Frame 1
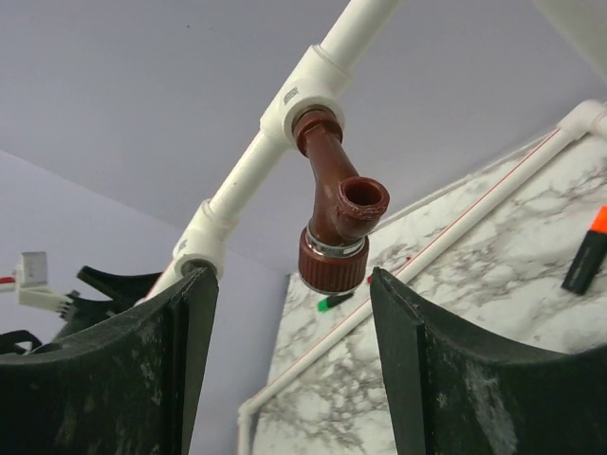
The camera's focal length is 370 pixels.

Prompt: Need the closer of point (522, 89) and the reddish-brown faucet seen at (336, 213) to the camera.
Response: Between point (522, 89) and the reddish-brown faucet seen at (336, 213), the one more in the foreground is the reddish-brown faucet seen at (336, 213).

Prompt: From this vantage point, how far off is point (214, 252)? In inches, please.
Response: In camera coordinates, point (214, 252) has a depth of 11.3in.

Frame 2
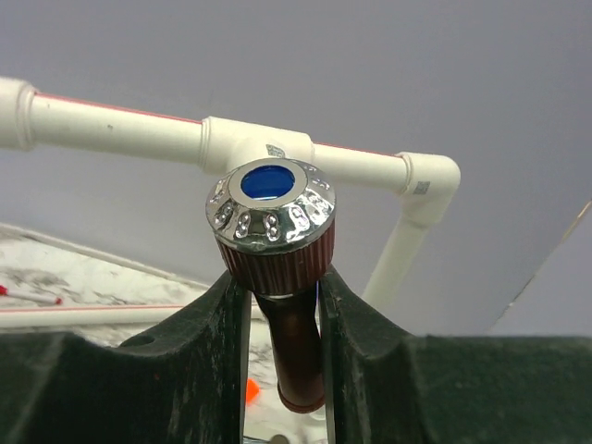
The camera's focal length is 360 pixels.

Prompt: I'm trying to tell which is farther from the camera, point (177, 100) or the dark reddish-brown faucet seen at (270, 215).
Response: Of the two, point (177, 100) and the dark reddish-brown faucet seen at (270, 215), the farther is point (177, 100).

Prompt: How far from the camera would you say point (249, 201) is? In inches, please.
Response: The camera is separated from point (249, 201) by 4.2in.

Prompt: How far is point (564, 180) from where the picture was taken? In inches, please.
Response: The camera's distance to point (564, 180) comes out to 19.3in.

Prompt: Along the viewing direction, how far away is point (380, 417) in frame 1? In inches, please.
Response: The estimated depth of point (380, 417) in frame 1 from the camera is 22.1in.

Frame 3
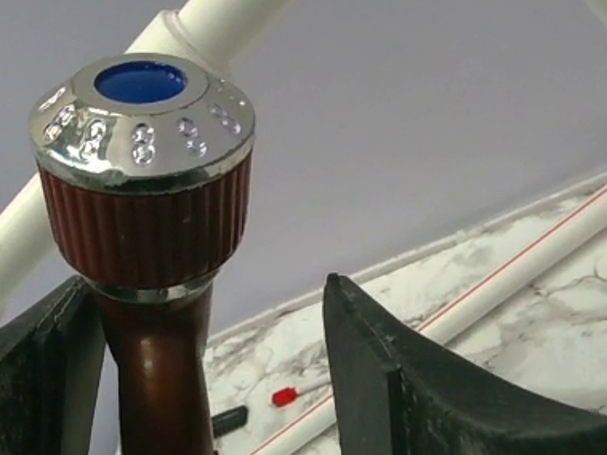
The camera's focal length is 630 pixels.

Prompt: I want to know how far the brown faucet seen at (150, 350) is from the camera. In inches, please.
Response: Looking through the camera, the brown faucet seen at (150, 350) is about 4.5in away.

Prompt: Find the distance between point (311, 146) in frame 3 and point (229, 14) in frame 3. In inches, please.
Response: Measured point to point, point (311, 146) in frame 3 and point (229, 14) in frame 3 are 16.5in apart.

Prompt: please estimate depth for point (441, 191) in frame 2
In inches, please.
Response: Point (441, 191) in frame 2 has a depth from the camera of 9.8in.

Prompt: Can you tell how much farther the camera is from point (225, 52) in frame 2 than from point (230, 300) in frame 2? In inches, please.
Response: The offset in depth of point (225, 52) in frame 2 relative to point (230, 300) in frame 2 is 13.5in.

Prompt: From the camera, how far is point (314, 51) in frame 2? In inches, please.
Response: The distance between the lens and point (314, 51) in frame 2 is 17.2in.

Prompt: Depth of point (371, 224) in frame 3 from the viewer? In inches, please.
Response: The camera is separated from point (371, 224) in frame 3 by 26.7in.

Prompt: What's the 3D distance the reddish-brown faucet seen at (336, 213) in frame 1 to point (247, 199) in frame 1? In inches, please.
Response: Point (247, 199) in frame 1 lies at a distance from the reddish-brown faucet seen at (336, 213) in frame 1 of about 6.0in.

